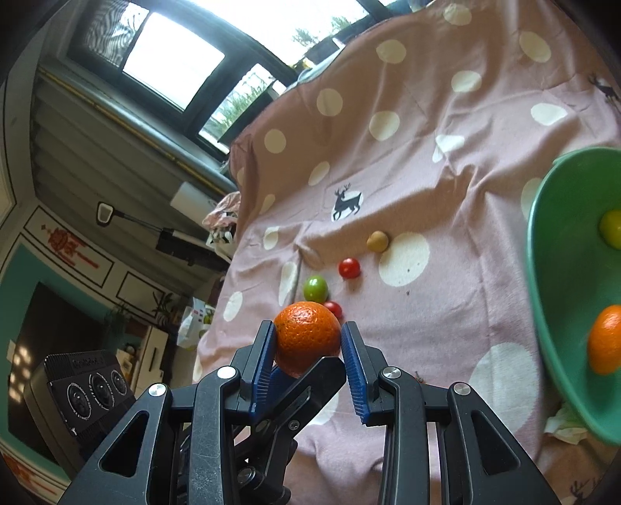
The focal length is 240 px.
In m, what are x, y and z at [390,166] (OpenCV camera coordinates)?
(0.133, -0.165, 0.355)

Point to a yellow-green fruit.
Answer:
[611, 229]

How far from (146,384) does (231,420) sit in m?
2.198

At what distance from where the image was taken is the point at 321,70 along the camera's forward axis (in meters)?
0.438

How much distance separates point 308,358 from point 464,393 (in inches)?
2.88

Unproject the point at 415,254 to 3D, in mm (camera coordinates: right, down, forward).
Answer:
(120, -14, 254)

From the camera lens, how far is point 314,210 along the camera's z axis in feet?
1.521

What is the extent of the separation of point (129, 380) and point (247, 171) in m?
2.012

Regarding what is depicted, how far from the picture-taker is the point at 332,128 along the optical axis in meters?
0.497

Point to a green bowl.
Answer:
(543, 295)

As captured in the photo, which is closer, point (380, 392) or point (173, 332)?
point (380, 392)

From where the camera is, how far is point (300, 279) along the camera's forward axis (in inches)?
13.89

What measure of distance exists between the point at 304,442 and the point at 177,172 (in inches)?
52.90

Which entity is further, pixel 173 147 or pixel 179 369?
pixel 179 369

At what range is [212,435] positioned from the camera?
0.049 meters

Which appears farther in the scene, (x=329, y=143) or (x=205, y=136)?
(x=205, y=136)

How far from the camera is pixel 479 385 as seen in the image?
0.131 meters

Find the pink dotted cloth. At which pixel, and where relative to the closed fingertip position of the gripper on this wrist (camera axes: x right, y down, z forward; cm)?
(427, 175), offset (15.0, -15.3, 13.6)

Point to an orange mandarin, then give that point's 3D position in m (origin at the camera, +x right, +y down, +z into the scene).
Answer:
(307, 337), at (-0.001, 0.034, 0.111)

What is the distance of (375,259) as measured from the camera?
29.5 cm

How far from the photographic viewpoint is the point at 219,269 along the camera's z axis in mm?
1484
